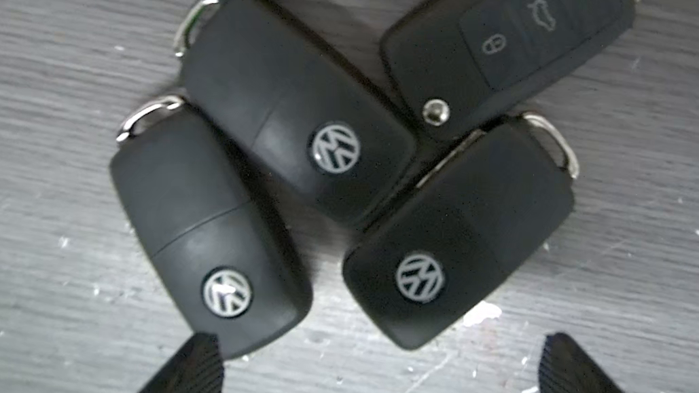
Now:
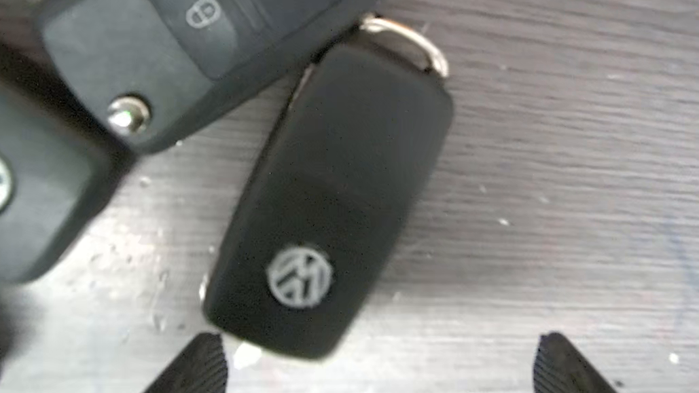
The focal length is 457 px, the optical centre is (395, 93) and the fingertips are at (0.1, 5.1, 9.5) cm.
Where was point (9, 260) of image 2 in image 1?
[348, 207]
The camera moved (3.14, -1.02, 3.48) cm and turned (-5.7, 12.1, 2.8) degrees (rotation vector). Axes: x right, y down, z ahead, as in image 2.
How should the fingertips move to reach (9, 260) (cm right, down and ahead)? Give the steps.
In image 1: (348, 207)
Lens distortion: small
Without the rotation = (348, 207) rotated by (5.7, -12.1, -2.8) degrees = (254, 168)
Parallax in x = 254 − 9 = 245 px
Pixels from centre = 254 − 395 = -141 px
Depth = (focal length × move right − pixels from centre × move ahead) ÷ parallax = (457 × 3.14 − (-141) × 3.48) ÷ 245 = (1434.98 − (-490.68)) ÷ 245 = 1925.66 ÷ 245 = 7.9 cm
Right of the camera ≈ -6.7 cm
Down from the camera ≈ 2.7 cm
Offset = (right, down, depth) − fingertips = (-6.7, 2.7, 7.9) − (0.1, 5.1, 9.5) = (-6.8, -2.4, -1.6) cm
Between the fingers? no
